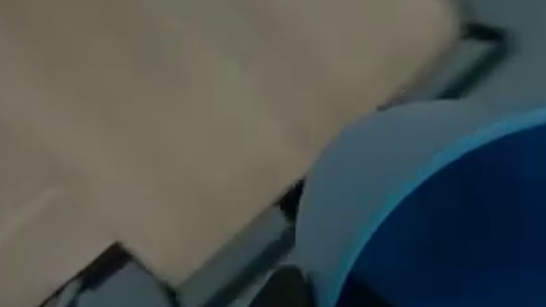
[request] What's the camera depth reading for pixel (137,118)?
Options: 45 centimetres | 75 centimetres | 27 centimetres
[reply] 27 centimetres
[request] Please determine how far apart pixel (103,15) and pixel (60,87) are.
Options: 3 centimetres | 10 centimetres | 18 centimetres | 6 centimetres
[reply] 3 centimetres
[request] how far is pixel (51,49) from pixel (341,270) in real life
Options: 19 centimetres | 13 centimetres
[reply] 19 centimetres
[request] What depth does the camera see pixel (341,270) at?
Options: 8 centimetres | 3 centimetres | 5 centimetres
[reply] 8 centimetres
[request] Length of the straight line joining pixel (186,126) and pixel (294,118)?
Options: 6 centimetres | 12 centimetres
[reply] 6 centimetres
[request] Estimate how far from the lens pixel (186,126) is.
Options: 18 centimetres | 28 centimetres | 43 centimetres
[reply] 28 centimetres
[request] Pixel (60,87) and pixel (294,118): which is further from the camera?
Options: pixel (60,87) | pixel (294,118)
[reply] pixel (294,118)
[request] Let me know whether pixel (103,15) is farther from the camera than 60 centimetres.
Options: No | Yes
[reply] No
